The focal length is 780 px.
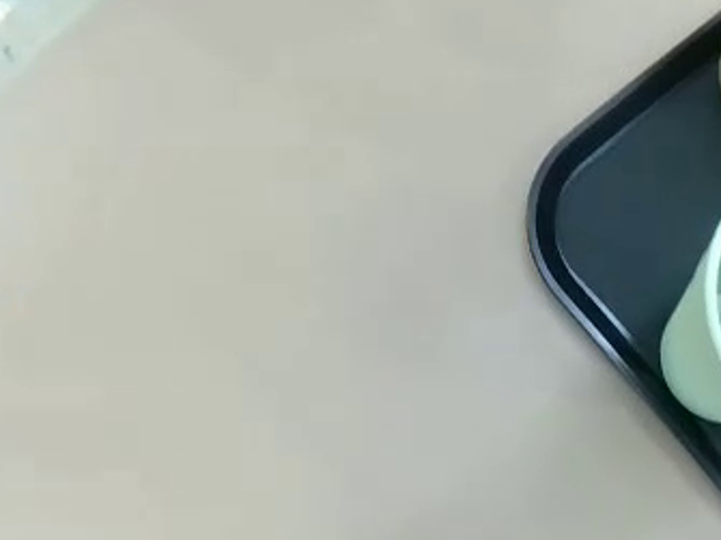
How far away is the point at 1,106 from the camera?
0.469 m

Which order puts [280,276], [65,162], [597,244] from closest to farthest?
1. [597,244]
2. [280,276]
3. [65,162]

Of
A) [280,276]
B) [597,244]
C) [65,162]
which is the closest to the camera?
[597,244]

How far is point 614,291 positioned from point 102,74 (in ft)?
1.058

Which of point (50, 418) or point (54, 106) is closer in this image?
point (50, 418)

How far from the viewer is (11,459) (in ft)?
1.384

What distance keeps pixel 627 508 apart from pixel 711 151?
18.4 centimetres

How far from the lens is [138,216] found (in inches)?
16.88

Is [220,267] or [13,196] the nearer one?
[220,267]

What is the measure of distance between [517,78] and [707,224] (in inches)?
4.85

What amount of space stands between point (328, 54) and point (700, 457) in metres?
0.286

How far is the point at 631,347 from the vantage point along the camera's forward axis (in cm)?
35.6

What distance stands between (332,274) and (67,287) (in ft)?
0.521

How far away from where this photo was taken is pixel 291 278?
0.402m

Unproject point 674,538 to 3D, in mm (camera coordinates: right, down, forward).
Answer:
(150, 128, 338)

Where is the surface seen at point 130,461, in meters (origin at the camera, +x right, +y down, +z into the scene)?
(-0.127, 0.101, 0.405)

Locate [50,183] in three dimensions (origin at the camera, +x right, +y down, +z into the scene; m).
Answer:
(-0.187, -0.055, 0.447)

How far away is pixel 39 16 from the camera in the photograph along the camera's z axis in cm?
148.9

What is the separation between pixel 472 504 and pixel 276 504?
100 millimetres

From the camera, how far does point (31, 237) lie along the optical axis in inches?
17.46

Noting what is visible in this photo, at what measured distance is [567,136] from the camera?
1.224ft

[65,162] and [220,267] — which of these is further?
[65,162]

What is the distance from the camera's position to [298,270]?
15.84 inches
